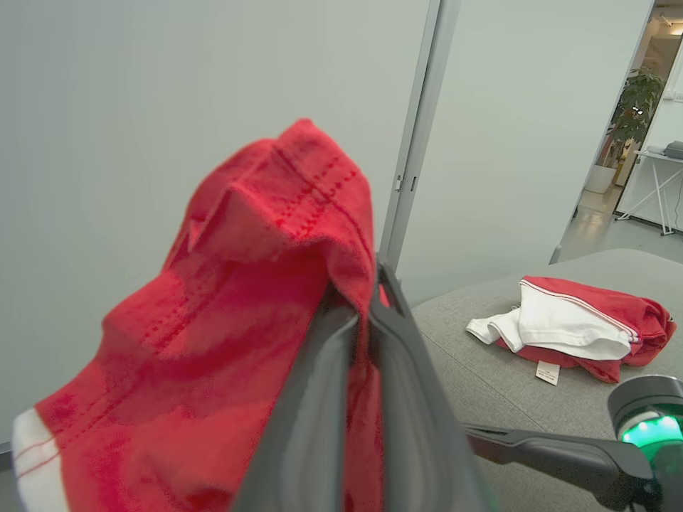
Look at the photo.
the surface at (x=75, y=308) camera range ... 50 centimetres
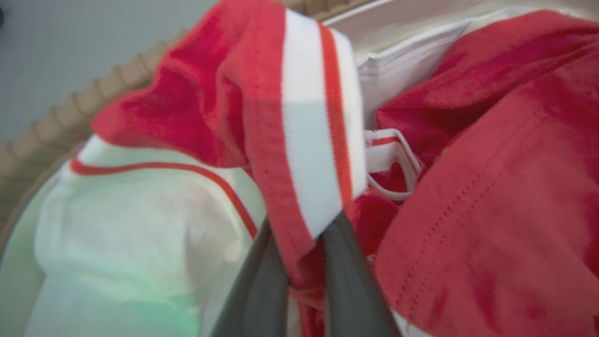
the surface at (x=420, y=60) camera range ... 11 centimetres
